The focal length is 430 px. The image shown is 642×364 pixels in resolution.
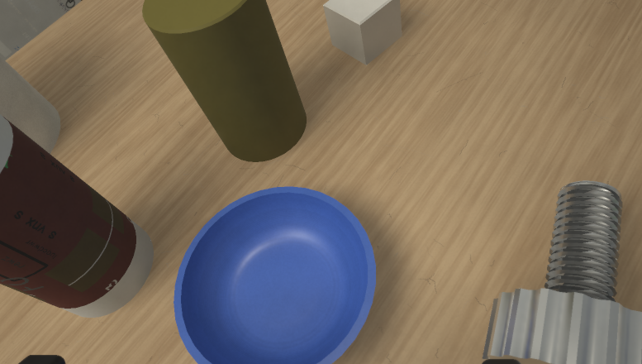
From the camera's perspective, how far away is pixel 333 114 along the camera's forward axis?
231mm

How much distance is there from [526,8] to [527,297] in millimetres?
184

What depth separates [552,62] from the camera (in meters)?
0.219

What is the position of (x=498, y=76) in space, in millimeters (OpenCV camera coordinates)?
(90, -54, 222)

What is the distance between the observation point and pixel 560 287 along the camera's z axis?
0.135m

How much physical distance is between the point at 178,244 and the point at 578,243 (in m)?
0.166

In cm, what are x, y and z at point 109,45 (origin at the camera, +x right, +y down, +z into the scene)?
(-14.9, -9.6, 30.9)

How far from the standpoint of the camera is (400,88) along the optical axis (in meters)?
0.232

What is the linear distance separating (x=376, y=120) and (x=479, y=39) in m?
0.076

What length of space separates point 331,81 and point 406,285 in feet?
0.405

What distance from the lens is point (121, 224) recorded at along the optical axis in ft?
0.617

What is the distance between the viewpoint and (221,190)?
220 millimetres

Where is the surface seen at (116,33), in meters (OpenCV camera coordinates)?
(-0.148, -0.107, 0.315)

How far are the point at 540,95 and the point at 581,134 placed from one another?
0.028 metres

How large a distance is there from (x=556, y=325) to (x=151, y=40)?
292mm

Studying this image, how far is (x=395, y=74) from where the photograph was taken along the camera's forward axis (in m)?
0.237

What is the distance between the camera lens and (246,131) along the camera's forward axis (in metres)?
0.202

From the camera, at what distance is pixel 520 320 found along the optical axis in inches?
4.84
